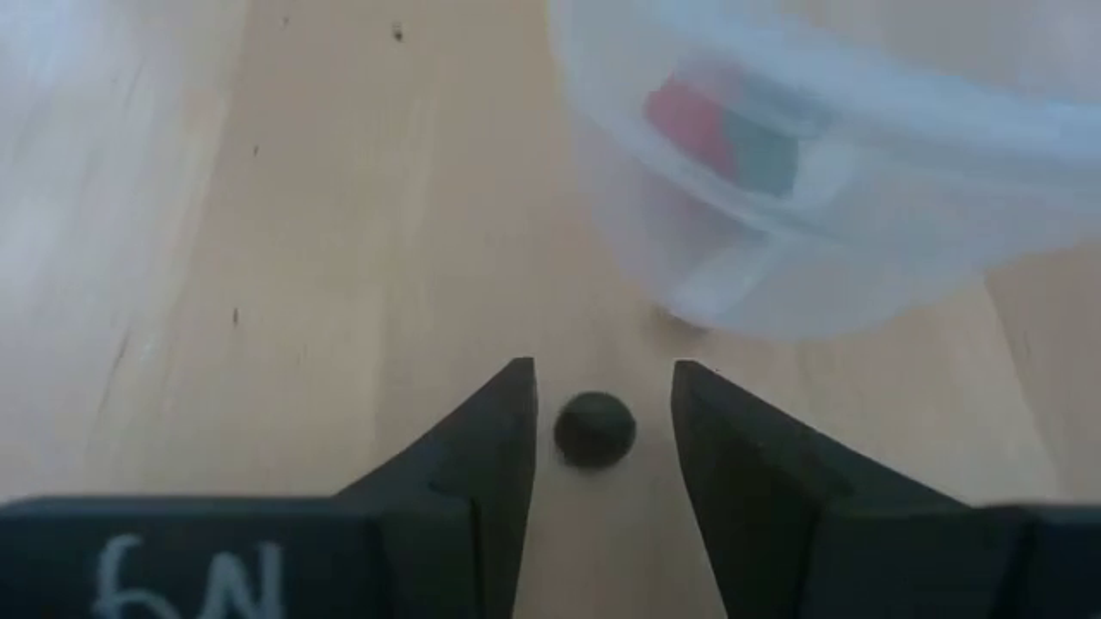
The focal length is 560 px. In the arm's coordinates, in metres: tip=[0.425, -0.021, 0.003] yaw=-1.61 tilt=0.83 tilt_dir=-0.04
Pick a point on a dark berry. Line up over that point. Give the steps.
Dark berry: pixel (596, 429)
Spot straight below the gripper: (604, 417)
Error right in the image ~ -0.002 m
Error up in the image ~ -0.002 m
Image right, in the arm's axes = (cos(yaw), sin(yaw)) = (cos(-1.61), sin(-1.61)) = (-0.039, -0.999)
Image up, in the arm's axes = (-sin(yaw), cos(yaw)) = (0.999, -0.039)
Move = error right * image right + error up * image up = -0.002 * (-0.039, -0.999) + (-0.002) * (0.999, -0.039) = (-0.002, 0.002) m
New position = tip + move = (0.425, -0.021) + (-0.002, 0.002) = (0.423, -0.019) m
Length of the move = sqrt((-0.002)**2 + 0.002**2) = 0.003 m
Already lined up (within 0.02 m)? 0.003 < 0.02, so yes
